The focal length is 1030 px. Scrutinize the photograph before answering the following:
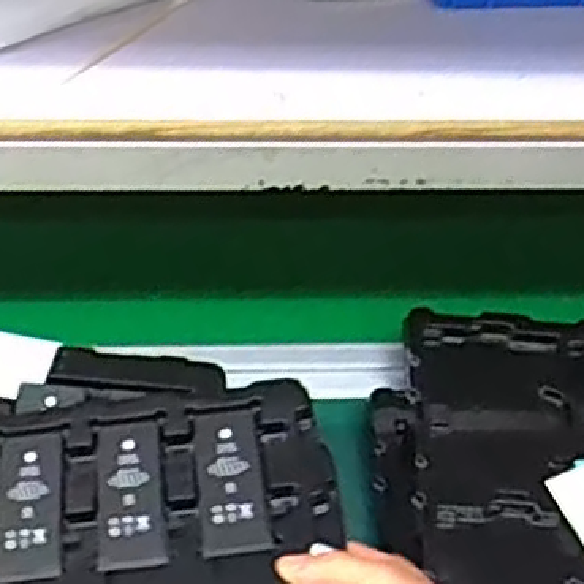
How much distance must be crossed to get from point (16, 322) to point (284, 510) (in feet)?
0.951

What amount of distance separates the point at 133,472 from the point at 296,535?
10.2cm

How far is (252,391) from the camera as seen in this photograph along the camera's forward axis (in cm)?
63.6

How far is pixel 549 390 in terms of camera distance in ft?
2.371

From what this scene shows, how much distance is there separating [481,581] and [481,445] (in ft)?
0.301

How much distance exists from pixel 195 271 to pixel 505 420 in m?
0.331

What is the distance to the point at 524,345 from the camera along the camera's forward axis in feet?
2.447

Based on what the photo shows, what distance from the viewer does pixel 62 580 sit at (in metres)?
0.548

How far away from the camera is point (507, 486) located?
0.659m

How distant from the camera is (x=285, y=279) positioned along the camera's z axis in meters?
0.900

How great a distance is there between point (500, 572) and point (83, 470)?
0.258 m

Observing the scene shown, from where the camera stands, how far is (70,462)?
59.8cm

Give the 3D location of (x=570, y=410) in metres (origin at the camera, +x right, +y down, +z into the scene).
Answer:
(0.189, 0.081, 0.709)

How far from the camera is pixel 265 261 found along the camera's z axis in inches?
35.51

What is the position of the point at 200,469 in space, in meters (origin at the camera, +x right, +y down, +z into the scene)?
(-0.053, 0.103, 0.595)

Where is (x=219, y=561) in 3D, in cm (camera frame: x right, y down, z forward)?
(-3.9, 14.5, 55.5)

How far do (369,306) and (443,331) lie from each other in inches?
2.59

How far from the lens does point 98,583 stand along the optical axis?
54.6 cm
